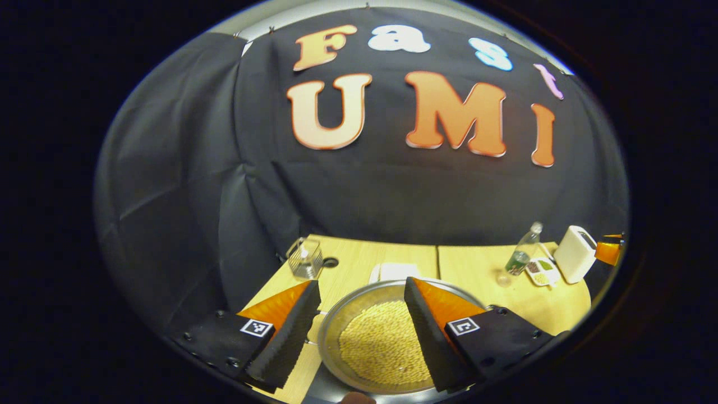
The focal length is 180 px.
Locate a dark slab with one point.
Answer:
(327, 391)

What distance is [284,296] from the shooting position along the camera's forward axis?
0.10 meters

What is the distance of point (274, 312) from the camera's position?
0.08 metres

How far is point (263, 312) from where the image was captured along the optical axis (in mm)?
76

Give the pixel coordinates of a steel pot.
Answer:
(336, 314)
